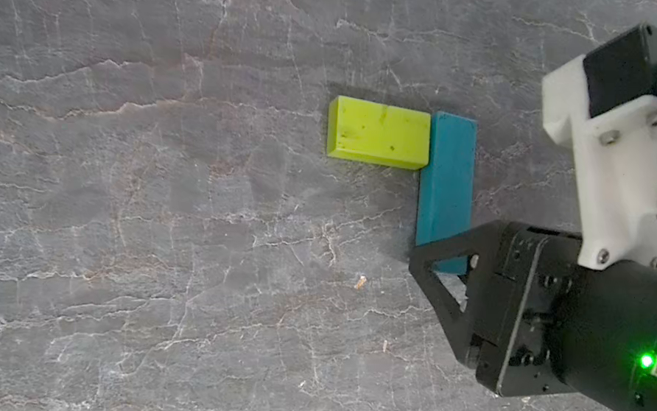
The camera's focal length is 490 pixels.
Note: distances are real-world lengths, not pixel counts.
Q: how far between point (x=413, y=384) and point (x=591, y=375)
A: Point (x=413, y=384) and point (x=591, y=375) are 0.118 m apart.
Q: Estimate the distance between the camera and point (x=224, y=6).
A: The depth of point (x=224, y=6) is 0.286 m.
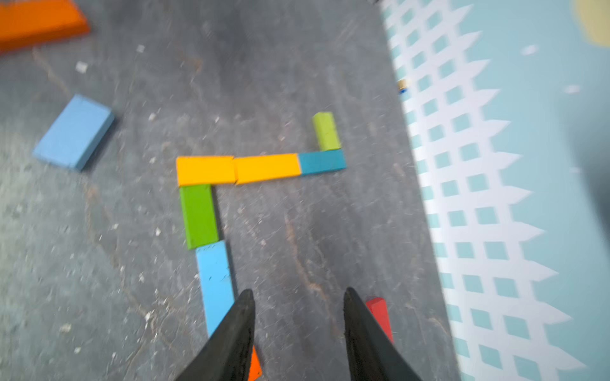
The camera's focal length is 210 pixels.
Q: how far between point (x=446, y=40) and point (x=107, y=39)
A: Point (x=446, y=40) and point (x=107, y=39) are 0.612 m apart.
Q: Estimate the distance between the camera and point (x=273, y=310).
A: The depth of point (x=273, y=310) is 0.257 m.
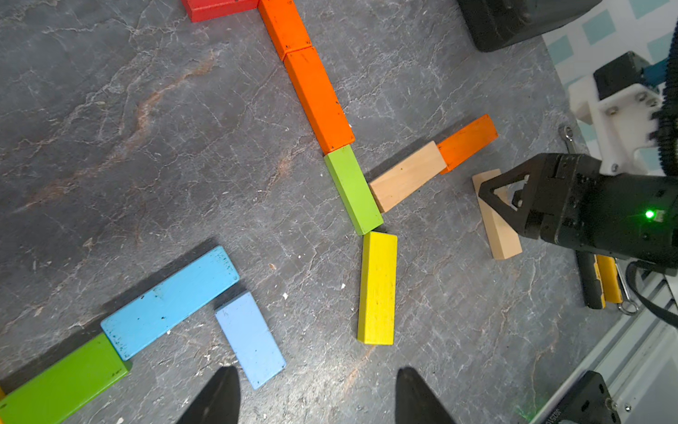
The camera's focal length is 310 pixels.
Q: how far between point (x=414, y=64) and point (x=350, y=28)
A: Point (x=414, y=64) and point (x=350, y=28) are 0.080 m apart.
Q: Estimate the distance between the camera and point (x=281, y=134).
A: The depth of point (x=281, y=134) is 0.267 m.
